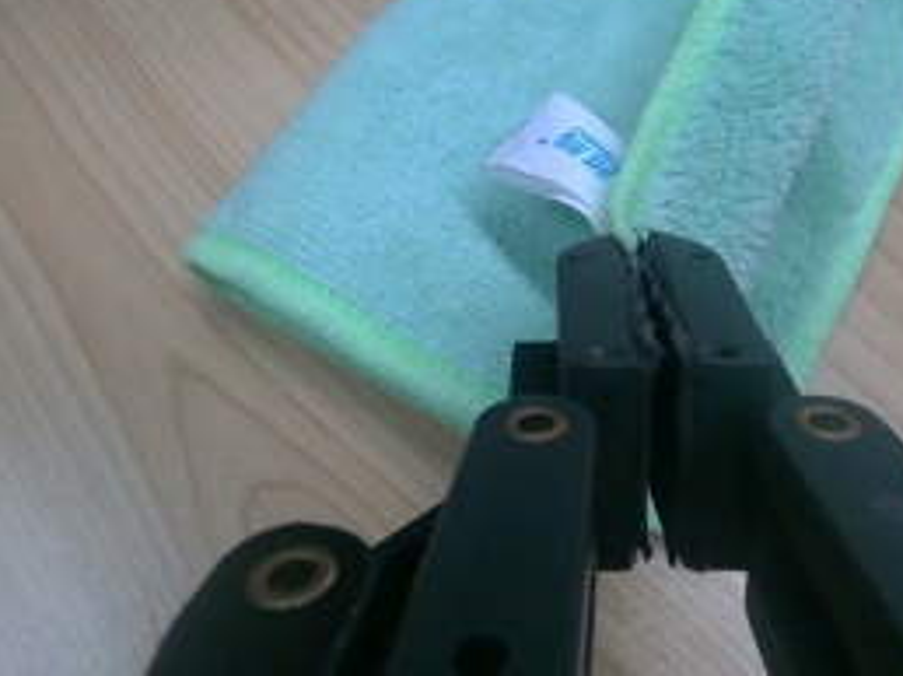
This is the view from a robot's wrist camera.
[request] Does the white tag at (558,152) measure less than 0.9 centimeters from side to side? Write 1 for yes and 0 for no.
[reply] 0
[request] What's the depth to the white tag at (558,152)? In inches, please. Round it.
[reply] 6 inches
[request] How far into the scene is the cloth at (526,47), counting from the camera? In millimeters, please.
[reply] 176 millimeters
